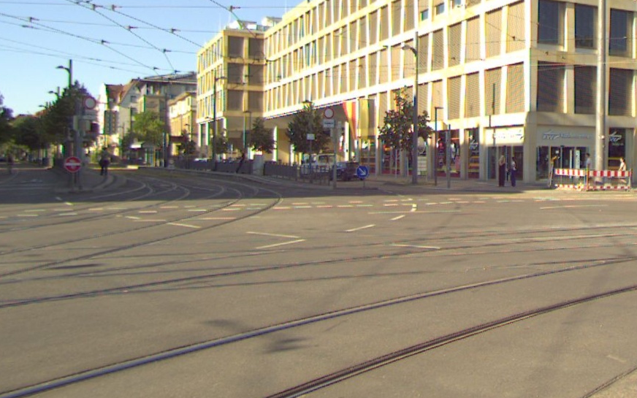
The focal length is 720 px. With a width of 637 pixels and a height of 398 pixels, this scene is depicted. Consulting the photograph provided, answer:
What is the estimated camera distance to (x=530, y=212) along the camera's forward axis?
1711 centimetres

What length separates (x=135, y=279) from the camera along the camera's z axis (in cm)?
866

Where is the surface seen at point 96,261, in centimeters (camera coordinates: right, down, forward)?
(-278, 75, 1009)

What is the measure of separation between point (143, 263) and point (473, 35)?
4239 centimetres

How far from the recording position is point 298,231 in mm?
13235

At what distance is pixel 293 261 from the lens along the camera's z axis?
9.89 metres

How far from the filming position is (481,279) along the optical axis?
811 cm

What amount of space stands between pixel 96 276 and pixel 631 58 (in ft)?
140

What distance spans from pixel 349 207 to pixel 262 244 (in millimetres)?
7611

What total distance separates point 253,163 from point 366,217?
37330 millimetres

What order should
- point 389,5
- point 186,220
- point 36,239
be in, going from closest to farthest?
point 36,239
point 186,220
point 389,5

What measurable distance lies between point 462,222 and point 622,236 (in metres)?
3.63

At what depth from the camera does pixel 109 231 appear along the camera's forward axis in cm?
1349

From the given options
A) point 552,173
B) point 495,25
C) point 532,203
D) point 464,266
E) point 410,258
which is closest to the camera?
point 464,266

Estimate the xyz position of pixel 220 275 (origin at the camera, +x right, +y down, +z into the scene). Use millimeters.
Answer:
(-1086, 840, 8775)

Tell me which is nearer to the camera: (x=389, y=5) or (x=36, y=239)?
(x=36, y=239)

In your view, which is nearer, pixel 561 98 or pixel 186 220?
pixel 186 220

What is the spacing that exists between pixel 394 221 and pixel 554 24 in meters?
32.3

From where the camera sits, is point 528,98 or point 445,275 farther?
point 528,98

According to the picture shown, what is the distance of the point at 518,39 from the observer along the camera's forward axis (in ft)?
141

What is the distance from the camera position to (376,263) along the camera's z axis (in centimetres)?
958

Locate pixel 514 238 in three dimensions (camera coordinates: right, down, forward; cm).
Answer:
(337, 67, 1210)

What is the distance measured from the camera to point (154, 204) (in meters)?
20.1
